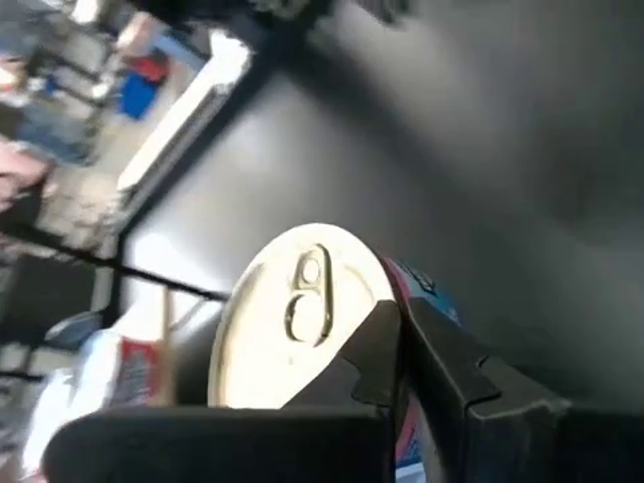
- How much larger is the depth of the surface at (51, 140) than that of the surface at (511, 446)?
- 441.8 centimetres
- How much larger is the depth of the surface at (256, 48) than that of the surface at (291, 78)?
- 7.0 centimetres
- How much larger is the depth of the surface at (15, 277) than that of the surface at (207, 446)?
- 319.6 centimetres
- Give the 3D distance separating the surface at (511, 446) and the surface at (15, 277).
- 385.3 centimetres
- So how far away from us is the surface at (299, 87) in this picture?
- 43.6 centimetres
